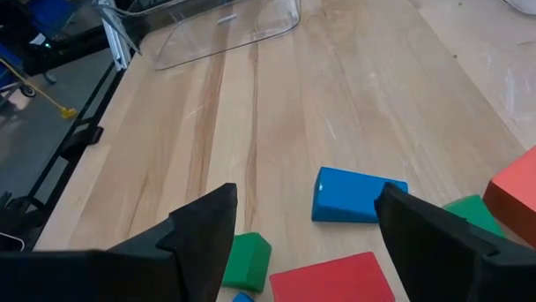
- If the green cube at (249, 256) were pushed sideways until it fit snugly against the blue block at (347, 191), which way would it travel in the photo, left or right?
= right
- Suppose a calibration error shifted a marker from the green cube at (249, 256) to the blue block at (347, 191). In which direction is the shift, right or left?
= right
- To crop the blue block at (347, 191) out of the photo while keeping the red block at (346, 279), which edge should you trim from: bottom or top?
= top
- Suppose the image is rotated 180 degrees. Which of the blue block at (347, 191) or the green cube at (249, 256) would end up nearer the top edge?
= the green cube
